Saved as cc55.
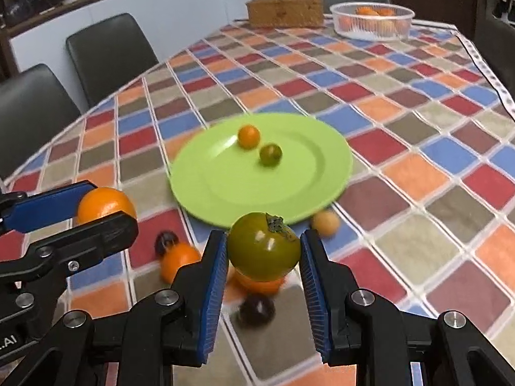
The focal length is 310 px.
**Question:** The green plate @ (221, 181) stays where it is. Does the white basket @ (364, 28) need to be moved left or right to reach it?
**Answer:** left

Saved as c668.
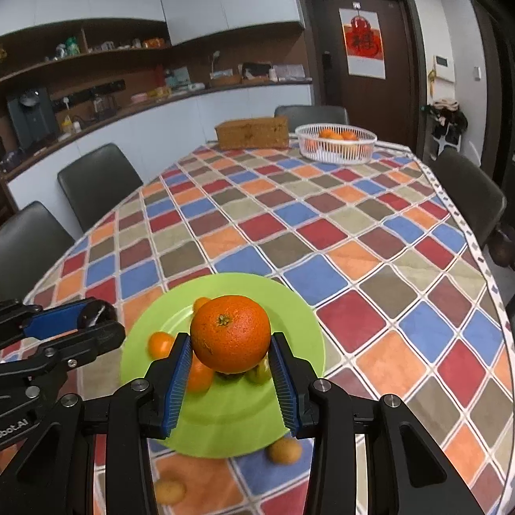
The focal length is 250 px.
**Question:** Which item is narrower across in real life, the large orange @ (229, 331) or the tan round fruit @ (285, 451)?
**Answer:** the tan round fruit

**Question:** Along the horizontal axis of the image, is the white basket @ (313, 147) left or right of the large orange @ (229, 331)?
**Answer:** right

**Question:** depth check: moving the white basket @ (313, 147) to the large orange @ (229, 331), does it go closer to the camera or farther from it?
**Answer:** closer

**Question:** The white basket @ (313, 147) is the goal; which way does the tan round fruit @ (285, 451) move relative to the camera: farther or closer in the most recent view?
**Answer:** farther

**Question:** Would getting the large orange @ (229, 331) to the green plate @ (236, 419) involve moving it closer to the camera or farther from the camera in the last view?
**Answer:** farther

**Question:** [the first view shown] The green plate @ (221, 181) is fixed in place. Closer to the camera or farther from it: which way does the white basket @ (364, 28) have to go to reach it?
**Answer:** closer

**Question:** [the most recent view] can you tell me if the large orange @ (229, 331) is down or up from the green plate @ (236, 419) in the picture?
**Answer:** up

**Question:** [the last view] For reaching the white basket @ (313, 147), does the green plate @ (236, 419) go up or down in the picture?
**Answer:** up

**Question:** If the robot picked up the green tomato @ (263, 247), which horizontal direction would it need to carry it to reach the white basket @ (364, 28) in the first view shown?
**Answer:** right

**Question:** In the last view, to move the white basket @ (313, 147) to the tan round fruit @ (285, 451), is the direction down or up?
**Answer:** down

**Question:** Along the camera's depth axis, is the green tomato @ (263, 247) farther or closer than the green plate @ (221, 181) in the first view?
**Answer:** closer

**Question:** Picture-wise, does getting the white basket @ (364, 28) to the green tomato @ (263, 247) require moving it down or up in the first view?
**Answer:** down

